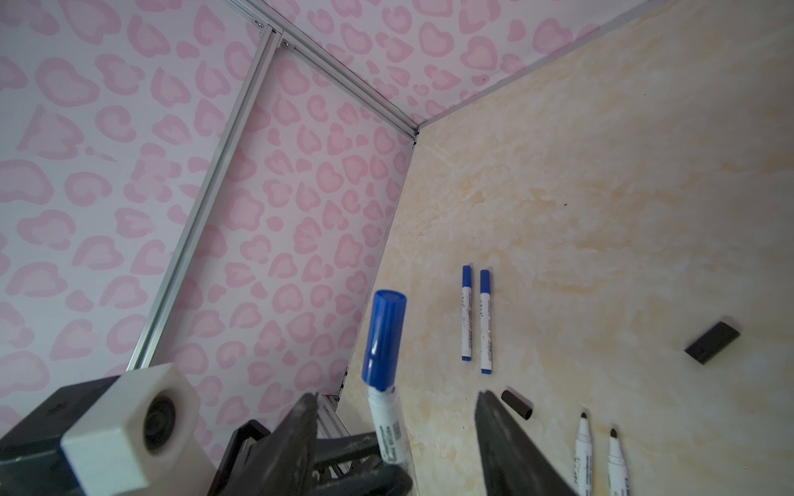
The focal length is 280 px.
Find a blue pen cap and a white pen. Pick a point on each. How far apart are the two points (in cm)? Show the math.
Blue pen cap: at (381, 352), depth ≈ 10.5 cm
White pen: at (583, 459), depth ≈ 26.1 cm
Difference across the image ≈ 23.5 cm
Depth difference = 26.1 - 10.5 = 15.6 cm
Straight-line distance = sqrt(difference across the image^2 + depth difference^2) = sqrt(23.5^2 + 15.6^2) = 28.2 cm
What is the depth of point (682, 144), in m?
0.286
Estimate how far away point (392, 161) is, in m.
0.808
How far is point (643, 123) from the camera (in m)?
0.320
